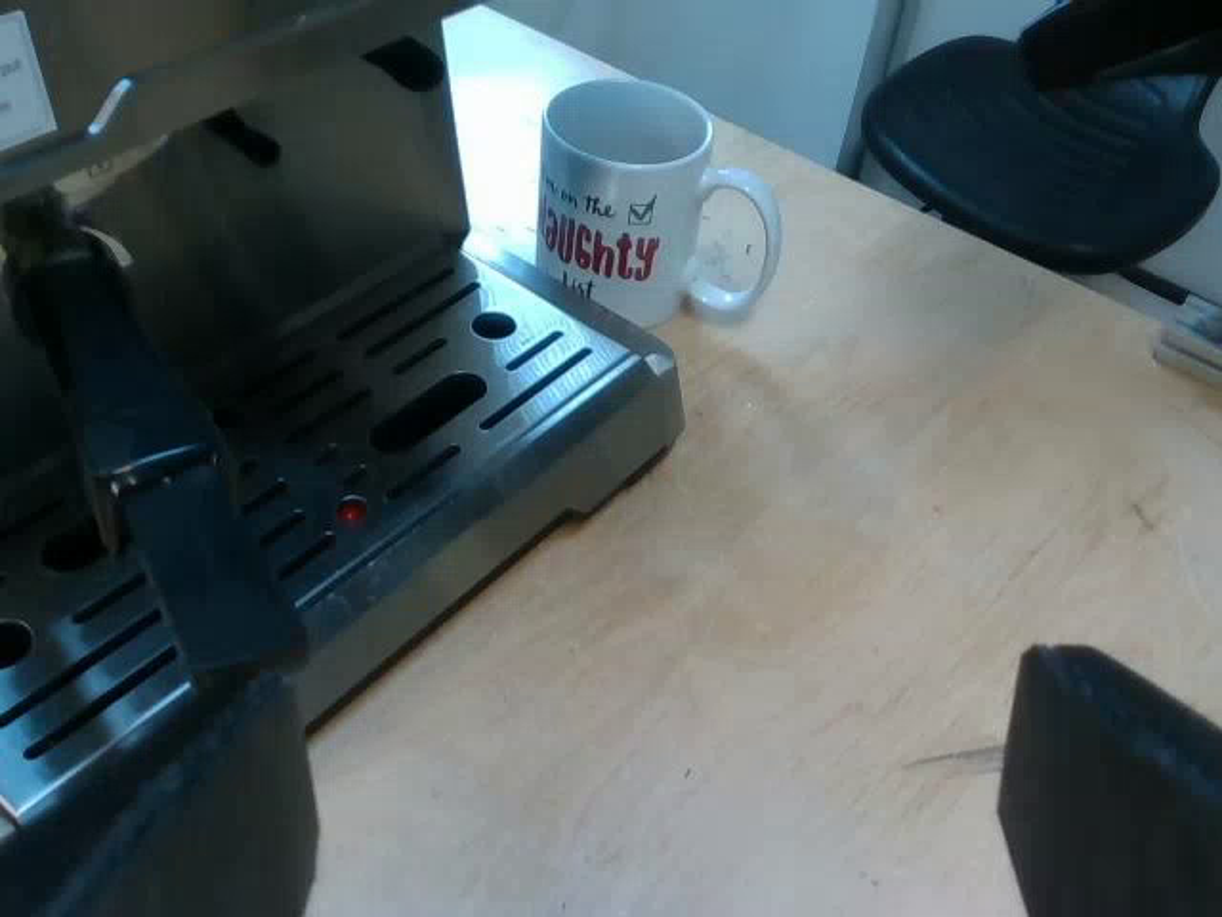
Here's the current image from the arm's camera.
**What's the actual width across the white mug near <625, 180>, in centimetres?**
~11.0 cm

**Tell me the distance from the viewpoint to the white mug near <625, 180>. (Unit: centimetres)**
~51.5 cm

